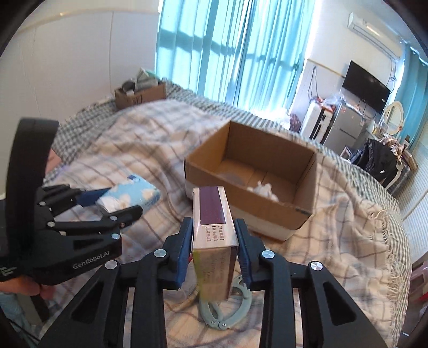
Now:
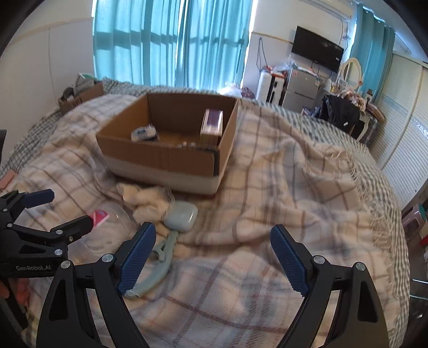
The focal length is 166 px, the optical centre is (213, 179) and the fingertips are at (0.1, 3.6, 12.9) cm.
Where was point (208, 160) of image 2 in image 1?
[300, 220]
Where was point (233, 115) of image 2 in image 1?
[313, 172]
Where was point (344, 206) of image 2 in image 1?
[374, 263]
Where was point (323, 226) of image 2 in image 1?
[360, 280]
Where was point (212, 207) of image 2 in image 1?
[280, 251]
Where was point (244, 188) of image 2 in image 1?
[307, 238]
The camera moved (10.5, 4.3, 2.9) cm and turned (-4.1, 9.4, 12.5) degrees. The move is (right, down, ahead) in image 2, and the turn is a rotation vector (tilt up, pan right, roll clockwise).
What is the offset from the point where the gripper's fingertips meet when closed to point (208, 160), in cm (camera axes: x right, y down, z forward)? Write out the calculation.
Match in image 1: (300, 220)
Lens distortion: too large to triangulate
Depth ~ 20.6 cm
Right of the camera = (x - centre x) * depth / focal length = (208 - 213) * 20.6 / 166 = -0.6 cm
Down from the camera = (y - centre y) * depth / focal length = (160 - 179) * 20.6 / 166 = -2.4 cm
Offset = (right, down, depth) - fingertips = (-0.6, -2.4, 20.6) - (0.1, 3.6, 12.9) = (-0.7, -6.0, 7.7) cm
Between the fingers? no
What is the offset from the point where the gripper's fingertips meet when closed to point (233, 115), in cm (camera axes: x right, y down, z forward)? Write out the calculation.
Match in image 1: (313, 172)
Lens distortion: too large to triangulate
Depth ~ 27.2 cm
Right of the camera ~ 3.4 cm
Down from the camera ~ -11.1 cm
Offset = (right, down, depth) - fingertips = (3.4, -11.1, 27.2) - (0.1, 3.6, 12.9) = (3.3, -14.7, 14.3) cm
Between the fingers? no
